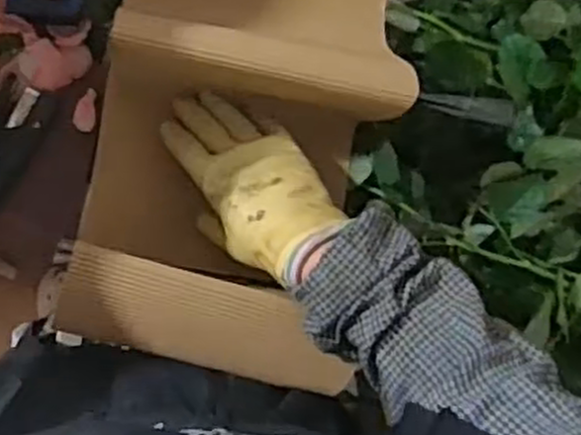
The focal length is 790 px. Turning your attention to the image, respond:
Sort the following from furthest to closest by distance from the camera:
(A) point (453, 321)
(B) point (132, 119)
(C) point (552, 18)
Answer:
(C) point (552, 18), (B) point (132, 119), (A) point (453, 321)

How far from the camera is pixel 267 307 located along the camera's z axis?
0.57 meters

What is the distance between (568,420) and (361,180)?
0.29 metres

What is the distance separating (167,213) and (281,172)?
120 millimetres

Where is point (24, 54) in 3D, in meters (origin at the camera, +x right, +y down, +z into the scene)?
(-0.233, -0.143, 0.667)

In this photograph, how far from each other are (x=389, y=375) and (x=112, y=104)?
1.009 feet

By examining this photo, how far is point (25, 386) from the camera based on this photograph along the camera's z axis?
1.825ft

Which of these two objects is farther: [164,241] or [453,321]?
[164,241]

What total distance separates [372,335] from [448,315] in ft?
0.16

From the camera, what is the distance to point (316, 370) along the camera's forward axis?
0.58m

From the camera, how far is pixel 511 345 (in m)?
0.51

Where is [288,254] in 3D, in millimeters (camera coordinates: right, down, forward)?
(-2, 25, 533)

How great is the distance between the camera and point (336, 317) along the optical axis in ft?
1.67

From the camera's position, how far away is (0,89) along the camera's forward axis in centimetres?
66.5

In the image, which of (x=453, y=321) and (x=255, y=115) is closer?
(x=453, y=321)

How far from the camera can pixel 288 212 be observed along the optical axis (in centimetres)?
55.3

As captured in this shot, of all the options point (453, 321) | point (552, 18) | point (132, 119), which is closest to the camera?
point (453, 321)

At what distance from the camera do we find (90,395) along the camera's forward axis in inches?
20.99

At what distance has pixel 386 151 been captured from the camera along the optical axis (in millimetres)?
637

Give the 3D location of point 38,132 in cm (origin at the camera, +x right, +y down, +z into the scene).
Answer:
(-21.9, -7.4, 66.3)

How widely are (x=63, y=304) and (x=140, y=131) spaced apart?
0.597 feet

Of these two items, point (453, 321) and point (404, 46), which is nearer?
point (453, 321)

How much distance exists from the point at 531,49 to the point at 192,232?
1.070 ft
